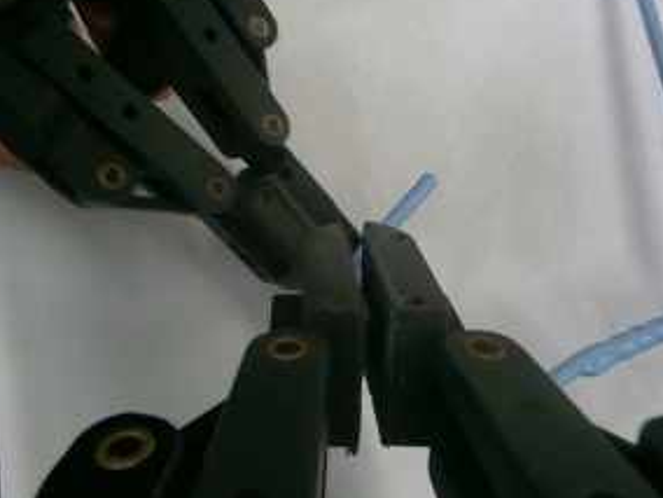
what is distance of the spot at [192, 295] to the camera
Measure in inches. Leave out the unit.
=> 6.2
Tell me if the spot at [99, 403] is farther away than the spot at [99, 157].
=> yes
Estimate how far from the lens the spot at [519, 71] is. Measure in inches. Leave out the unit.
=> 7.2
